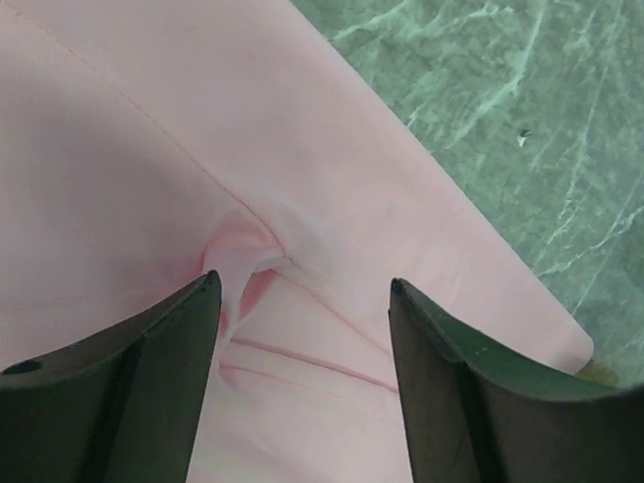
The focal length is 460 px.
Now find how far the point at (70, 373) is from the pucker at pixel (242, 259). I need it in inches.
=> About 5.3 inches, straight-line.
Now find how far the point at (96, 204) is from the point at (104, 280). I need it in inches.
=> About 1.2 inches, straight-line.
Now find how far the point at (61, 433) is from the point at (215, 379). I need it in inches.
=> About 6.6 inches, straight-line.
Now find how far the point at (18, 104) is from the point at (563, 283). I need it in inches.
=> About 16.7 inches, straight-line.
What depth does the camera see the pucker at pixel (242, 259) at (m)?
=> Somewhere near 0.205 meters.
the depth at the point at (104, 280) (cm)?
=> 18.2 centimeters from the camera.
